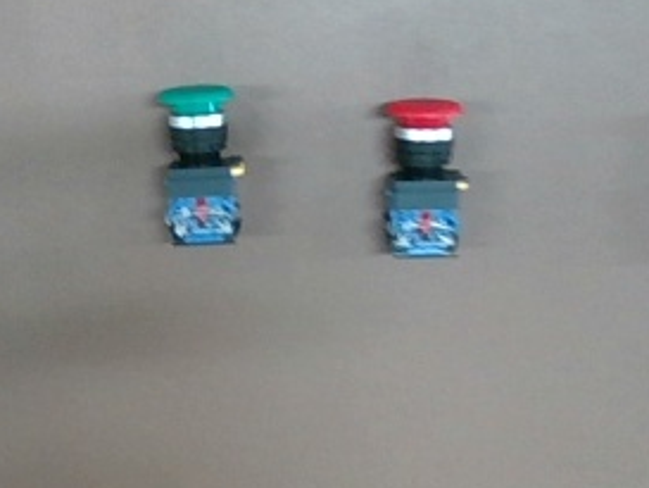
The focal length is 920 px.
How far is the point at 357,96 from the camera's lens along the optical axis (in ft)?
1.554

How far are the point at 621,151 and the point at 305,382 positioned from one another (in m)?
0.208

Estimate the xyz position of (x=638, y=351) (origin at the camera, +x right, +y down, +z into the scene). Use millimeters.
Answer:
(172, 59, 512)

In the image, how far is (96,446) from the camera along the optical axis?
506 mm

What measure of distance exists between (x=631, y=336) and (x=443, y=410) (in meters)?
0.110

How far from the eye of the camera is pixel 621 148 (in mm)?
487

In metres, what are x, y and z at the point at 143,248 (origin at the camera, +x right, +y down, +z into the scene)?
(-0.096, 0.003, 0.485)

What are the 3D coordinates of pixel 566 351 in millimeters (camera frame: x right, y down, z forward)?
(132, 59, 509)

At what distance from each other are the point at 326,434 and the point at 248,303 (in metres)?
0.087

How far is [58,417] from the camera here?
1.644ft

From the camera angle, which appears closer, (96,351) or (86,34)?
(86,34)

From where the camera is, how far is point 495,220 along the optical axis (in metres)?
0.491

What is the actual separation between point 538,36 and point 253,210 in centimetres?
17.1

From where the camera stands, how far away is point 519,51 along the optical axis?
1.551ft

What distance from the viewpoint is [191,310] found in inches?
19.41

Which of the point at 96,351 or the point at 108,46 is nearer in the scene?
the point at 108,46

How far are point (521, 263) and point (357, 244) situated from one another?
0.291 feet

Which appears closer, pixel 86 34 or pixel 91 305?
pixel 86 34

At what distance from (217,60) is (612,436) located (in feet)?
0.983

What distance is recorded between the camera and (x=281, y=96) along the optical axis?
0.472 m

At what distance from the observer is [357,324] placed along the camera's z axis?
1.640ft
